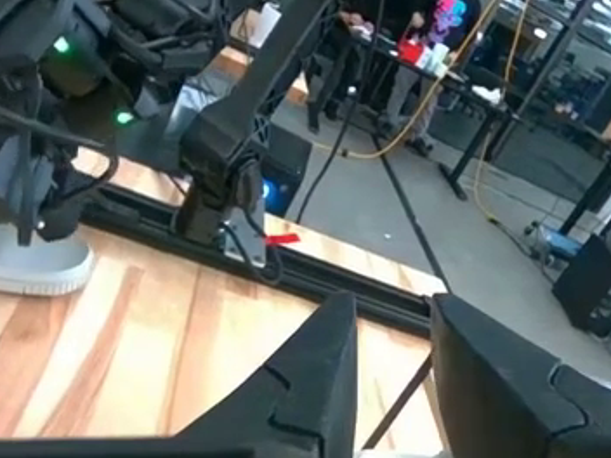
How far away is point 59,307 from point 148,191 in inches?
9.52

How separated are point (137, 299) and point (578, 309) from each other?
329.2 cm

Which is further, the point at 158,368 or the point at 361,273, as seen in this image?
the point at 361,273

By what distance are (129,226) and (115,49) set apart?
266 millimetres

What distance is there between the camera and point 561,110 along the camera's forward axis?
473.7cm

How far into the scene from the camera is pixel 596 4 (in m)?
4.45

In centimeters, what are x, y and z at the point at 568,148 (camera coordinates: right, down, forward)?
(234.2, -71.8, 482.7)

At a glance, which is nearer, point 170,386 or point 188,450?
point 188,450

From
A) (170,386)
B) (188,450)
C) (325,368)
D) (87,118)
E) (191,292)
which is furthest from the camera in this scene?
(191,292)

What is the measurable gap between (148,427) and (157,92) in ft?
0.84

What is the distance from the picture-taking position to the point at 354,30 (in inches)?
165.31

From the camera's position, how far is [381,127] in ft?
15.53

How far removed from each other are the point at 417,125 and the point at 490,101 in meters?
0.71

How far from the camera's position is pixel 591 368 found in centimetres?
286.4

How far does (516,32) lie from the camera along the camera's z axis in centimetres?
448.2

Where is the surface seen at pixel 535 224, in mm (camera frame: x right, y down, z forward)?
(1813, -35, 4310)

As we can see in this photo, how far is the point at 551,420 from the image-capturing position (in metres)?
0.06

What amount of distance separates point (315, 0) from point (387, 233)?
8.969ft

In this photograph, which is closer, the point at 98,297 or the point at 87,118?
the point at 87,118

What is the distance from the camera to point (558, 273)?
3.87m

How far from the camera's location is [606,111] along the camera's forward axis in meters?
4.71

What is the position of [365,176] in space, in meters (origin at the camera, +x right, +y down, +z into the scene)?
(0.426, -0.372, 3.941)

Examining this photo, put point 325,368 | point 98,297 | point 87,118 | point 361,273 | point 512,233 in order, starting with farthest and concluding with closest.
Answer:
1. point 512,233
2. point 361,273
3. point 98,297
4. point 87,118
5. point 325,368
